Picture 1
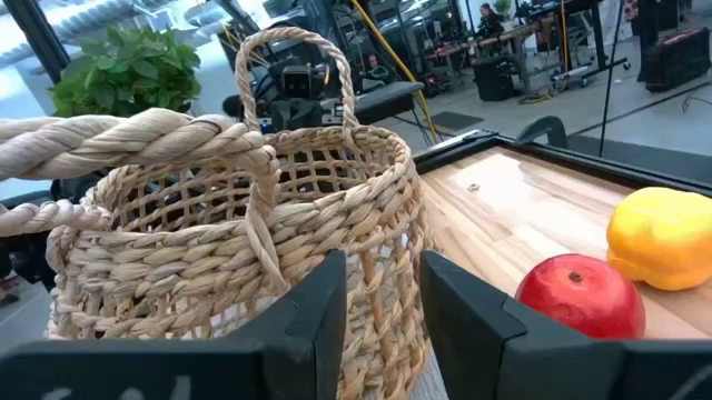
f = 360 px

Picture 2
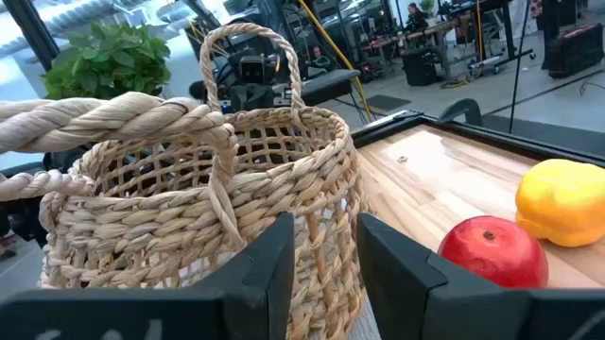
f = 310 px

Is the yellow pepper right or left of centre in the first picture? Right
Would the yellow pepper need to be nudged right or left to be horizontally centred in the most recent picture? Left
